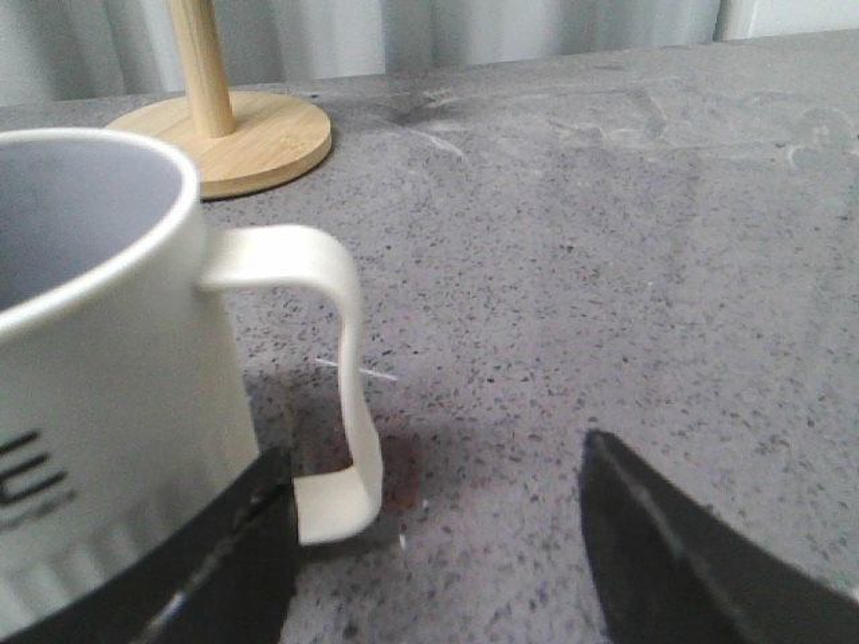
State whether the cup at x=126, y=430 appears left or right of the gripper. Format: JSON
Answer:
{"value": "left"}
